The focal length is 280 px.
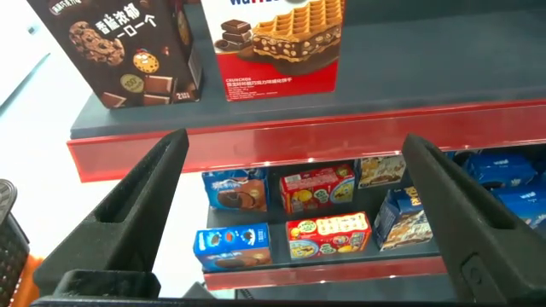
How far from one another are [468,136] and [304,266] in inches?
13.88

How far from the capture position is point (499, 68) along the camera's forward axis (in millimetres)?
195

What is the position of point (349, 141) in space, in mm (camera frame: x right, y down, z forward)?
(58, -11, 215)

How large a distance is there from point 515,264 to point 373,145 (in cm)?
15.6

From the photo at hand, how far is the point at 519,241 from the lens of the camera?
0.073 meters

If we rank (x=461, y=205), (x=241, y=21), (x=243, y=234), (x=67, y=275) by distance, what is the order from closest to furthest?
(x=67, y=275)
(x=461, y=205)
(x=241, y=21)
(x=243, y=234)

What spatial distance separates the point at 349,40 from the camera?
0.795 feet

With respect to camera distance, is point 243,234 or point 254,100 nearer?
point 254,100

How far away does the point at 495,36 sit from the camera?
8.67 inches

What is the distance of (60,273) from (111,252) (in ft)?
0.036

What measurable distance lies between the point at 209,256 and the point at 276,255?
124 millimetres

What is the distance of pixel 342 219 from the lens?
46.5 cm

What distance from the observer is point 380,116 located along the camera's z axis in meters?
0.202

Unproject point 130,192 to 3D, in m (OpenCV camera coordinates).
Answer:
(-0.047, 0.012, 0.090)

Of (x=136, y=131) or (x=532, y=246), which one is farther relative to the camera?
(x=136, y=131)

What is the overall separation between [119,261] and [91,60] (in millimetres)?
174

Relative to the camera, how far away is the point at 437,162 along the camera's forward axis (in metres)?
0.104

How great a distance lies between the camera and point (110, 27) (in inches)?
6.87

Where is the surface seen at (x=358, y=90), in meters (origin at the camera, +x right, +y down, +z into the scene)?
(0.063, -0.048, 0.206)

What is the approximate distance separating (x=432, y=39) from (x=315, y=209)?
38.6cm

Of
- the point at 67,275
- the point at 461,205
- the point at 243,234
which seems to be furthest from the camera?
the point at 243,234

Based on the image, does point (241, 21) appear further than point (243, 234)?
No

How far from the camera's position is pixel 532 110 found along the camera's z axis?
19.8 cm
